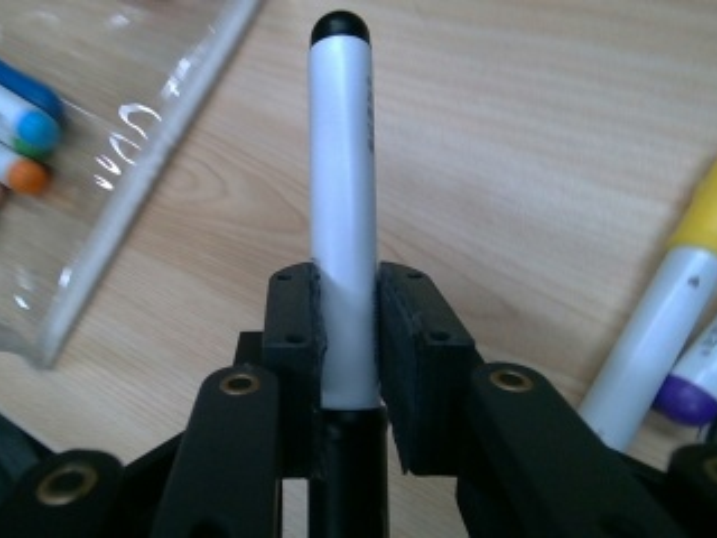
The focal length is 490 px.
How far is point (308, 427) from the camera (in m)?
0.076
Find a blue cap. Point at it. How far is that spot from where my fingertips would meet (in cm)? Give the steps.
Where the fingertips would meet: pixel (342, 297), depth ≈ 11.2 cm
Blue cap: pixel (686, 404), depth ≈ 13.5 cm
Forward = object depth - fingertip depth = 13.5 - 11.2 = 2.3 cm
Right of the fingertips ≈ 9.8 cm
Down from the fingertips ≈ 3.2 cm
Distance = sqrt(forward^2 + right^2 + down^2) = sqrt(2.3^2 + 9.8^2 + 3.2^2) = 10.6 cm
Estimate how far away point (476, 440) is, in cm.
6.8
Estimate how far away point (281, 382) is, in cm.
7.5
